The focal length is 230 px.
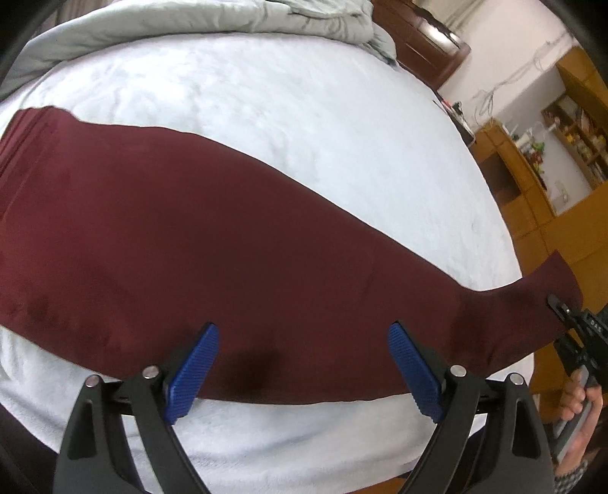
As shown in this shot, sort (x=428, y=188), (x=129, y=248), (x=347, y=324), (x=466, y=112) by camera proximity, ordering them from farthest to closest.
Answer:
(x=466, y=112), (x=428, y=188), (x=347, y=324), (x=129, y=248)

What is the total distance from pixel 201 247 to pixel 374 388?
17.8 cm

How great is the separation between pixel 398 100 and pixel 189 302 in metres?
0.83

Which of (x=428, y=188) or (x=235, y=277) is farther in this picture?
(x=428, y=188)

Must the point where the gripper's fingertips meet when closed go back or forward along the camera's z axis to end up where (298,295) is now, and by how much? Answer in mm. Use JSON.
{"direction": "forward", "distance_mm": 40}

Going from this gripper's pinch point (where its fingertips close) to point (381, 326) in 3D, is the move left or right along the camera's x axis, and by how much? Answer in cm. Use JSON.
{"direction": "right", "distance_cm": 7.0}

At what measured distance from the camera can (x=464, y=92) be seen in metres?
1.19

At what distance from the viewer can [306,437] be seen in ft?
0.46

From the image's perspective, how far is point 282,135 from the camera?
0.27 m

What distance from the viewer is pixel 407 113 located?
58.2 centimetres

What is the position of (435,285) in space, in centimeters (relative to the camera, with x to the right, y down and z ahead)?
(16.0, 3.2, 24.9)

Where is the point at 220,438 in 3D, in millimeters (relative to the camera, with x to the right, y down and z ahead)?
(-55, 121, 116)

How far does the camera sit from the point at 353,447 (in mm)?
147

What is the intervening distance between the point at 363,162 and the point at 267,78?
251 mm

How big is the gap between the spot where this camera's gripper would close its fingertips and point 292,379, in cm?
5.3

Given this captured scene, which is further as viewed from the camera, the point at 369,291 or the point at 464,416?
the point at 369,291

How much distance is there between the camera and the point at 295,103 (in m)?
0.33

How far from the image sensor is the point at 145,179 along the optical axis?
147 mm

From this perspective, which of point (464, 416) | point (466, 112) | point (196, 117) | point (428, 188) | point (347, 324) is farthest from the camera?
point (466, 112)

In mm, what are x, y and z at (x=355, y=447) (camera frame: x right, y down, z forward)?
(44, 160, 147)

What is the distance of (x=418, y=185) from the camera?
374 millimetres

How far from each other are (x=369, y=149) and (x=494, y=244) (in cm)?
44.1

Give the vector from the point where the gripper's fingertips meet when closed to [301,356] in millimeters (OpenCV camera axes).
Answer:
(0, 34, 24)

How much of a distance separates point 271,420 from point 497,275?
54.8 centimetres

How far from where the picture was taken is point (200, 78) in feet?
0.85

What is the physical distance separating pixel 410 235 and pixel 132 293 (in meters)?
0.31

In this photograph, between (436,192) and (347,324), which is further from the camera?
(436,192)
